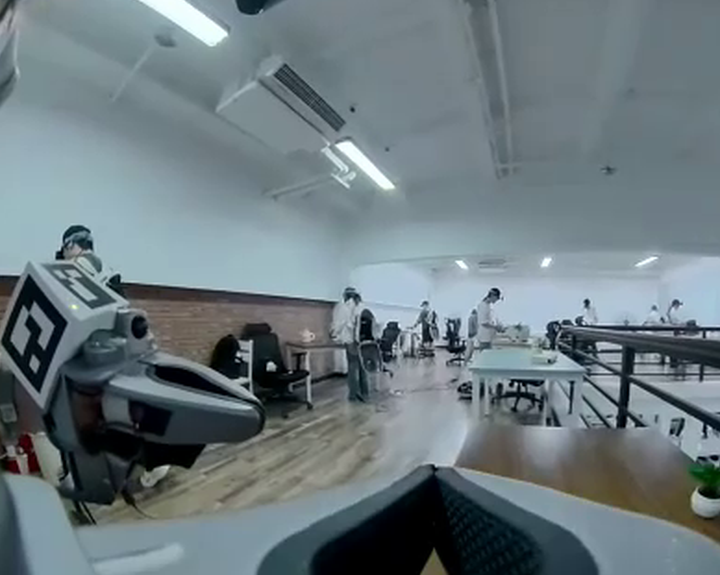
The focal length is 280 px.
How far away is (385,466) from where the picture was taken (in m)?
1.785

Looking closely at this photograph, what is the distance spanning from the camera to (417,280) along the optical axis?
5963 mm

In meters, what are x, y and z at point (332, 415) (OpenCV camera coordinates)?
(-0.363, 1.430, 3.027)

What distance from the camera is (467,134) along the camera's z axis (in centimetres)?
315.5

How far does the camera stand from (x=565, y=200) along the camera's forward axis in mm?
3318

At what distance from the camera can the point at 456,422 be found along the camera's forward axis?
2537 millimetres

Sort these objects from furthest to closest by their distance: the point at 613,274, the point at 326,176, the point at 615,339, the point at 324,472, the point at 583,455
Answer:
the point at 613,274 → the point at 326,176 → the point at 324,472 → the point at 615,339 → the point at 583,455

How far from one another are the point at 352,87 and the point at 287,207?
204.8 cm

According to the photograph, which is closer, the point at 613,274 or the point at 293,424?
the point at 293,424

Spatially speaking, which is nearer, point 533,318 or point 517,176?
point 517,176

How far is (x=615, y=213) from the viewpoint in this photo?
9.556ft

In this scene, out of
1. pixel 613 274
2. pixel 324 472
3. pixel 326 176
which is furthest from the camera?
pixel 613 274

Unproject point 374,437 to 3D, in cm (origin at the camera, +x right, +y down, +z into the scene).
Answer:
(8.7, 136.3, 234.8)

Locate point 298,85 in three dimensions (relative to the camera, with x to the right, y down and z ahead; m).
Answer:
(-0.531, -1.544, 2.026)

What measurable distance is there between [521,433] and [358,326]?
312.1cm

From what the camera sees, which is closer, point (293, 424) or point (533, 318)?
point (293, 424)

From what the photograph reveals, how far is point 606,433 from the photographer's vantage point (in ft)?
1.697

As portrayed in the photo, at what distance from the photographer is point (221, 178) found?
342.8 cm

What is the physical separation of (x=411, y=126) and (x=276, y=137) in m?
1.578

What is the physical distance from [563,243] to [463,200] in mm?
1663

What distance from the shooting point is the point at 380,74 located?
250.2cm

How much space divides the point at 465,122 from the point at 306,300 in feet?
11.149

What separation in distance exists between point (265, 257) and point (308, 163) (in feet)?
4.814
